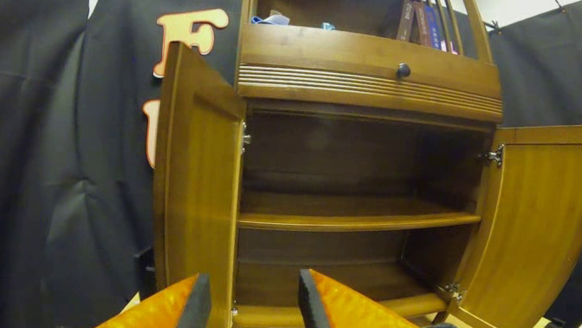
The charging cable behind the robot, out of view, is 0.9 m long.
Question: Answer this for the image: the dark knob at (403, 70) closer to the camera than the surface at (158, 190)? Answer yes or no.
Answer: no

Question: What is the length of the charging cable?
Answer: The charging cable is 0.9 m long.

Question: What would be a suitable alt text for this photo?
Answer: A wooden cabinet with its doors open and empty shelves inside, seen from between two orange gripper fingers.

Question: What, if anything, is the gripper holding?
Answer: The gripper is not holding anything.

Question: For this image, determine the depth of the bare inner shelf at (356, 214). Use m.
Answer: 0.553 m

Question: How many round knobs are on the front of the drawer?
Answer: One knob

